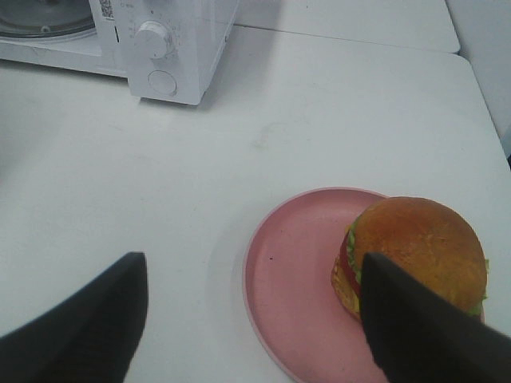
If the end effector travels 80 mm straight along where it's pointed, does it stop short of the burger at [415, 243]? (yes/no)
yes
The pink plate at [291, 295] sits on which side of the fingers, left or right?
Looks like right.
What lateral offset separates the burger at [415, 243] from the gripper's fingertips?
Should be 125 mm to the right.
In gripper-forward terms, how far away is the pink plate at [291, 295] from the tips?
Roughly 202 mm.
